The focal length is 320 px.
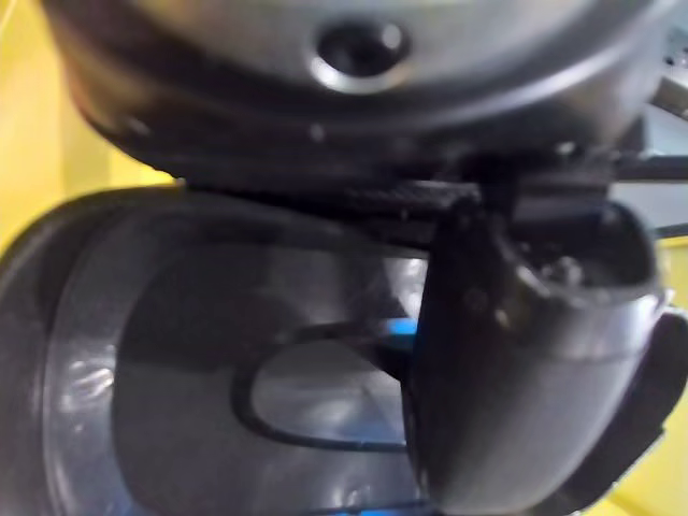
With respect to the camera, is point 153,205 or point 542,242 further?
point 153,205

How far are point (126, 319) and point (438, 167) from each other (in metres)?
0.088

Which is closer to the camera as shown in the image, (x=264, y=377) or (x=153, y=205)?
(x=153, y=205)

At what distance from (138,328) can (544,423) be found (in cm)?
9.5

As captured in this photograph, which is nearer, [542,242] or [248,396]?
[542,242]

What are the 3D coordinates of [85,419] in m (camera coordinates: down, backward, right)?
(0.041, -0.090, -0.077)

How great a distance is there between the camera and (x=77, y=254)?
0.075 m

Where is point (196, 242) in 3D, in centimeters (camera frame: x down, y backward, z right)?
(-0.8, -7.8, -3.9)

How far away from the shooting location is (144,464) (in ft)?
0.322

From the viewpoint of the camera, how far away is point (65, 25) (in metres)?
0.035

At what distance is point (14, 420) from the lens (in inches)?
3.11

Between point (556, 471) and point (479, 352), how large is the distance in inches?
0.91

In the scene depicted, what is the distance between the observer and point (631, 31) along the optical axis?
0.110 ft

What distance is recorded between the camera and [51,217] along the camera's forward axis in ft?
0.234

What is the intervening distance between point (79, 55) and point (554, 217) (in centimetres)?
6.3

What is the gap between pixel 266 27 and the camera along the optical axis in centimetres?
3.3

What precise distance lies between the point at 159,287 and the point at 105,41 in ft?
0.197

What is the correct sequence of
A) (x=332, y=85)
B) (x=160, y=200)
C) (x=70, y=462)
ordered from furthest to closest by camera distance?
(x=70, y=462) → (x=160, y=200) → (x=332, y=85)

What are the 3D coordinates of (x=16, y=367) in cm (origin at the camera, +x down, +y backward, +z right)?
(2.2, -7.8, -8.4)

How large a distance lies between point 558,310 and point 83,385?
114mm

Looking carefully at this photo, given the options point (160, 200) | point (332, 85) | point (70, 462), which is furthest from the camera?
point (70, 462)

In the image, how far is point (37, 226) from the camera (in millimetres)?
71

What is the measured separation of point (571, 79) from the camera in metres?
0.036
